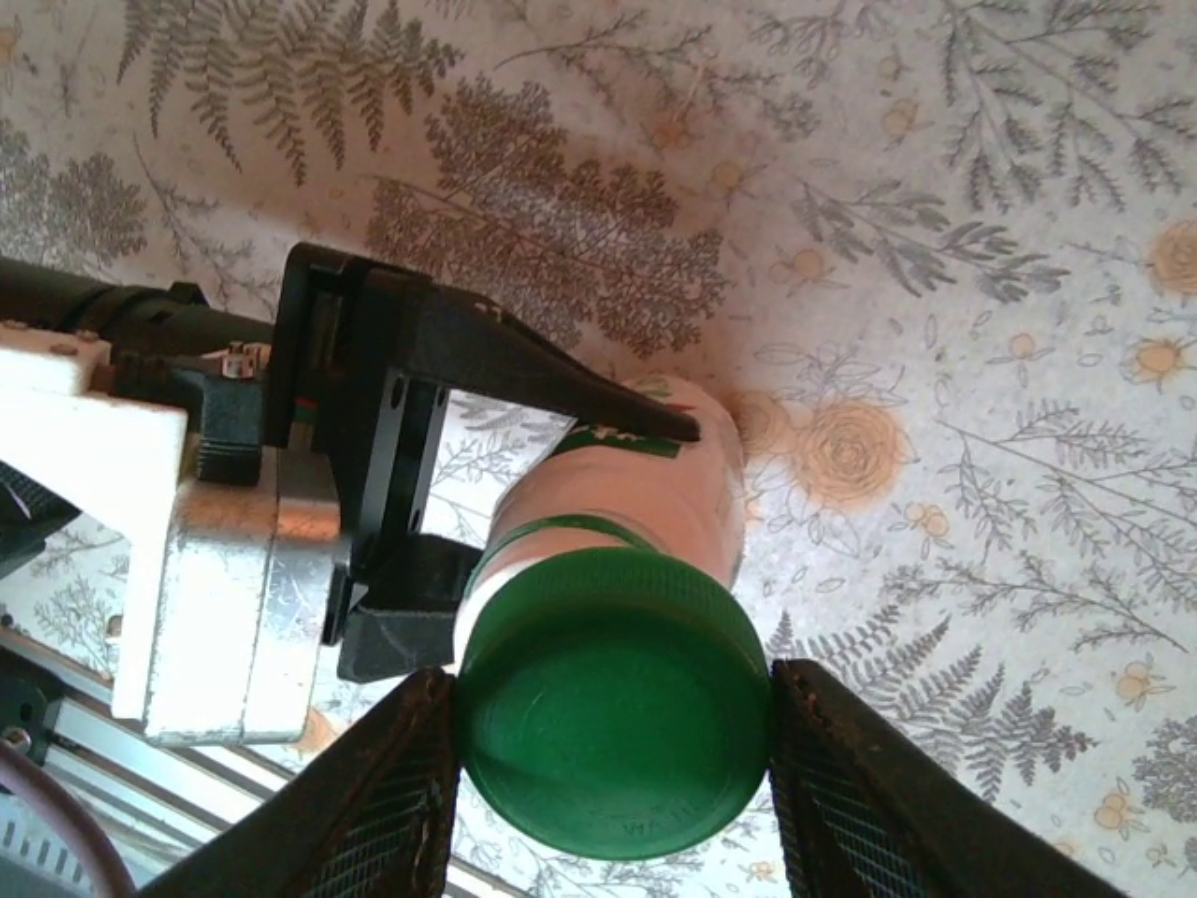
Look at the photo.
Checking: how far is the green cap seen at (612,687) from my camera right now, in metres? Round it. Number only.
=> 0.09
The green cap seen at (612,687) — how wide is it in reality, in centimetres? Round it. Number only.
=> 4
